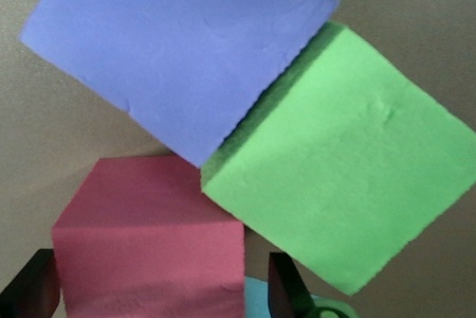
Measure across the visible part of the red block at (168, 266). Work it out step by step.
Physical span ≈ 5.9 cm
Edge pixels: (60, 283), (245, 254)
Span in the image = sqrt((245 - 60)^2 + (283 - 254)^2) = 187 px
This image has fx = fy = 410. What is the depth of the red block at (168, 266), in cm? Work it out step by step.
Distance = focal length * physical span / span in the image = 410 * 5.9 / 187 = 12.9 cm
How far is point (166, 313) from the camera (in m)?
0.131
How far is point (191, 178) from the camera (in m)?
0.154
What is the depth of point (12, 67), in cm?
17.1
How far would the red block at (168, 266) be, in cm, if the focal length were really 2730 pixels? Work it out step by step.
Distance = focal length * physical span / span in the image = 2730 * 5.9 / 187 = 86.1 cm
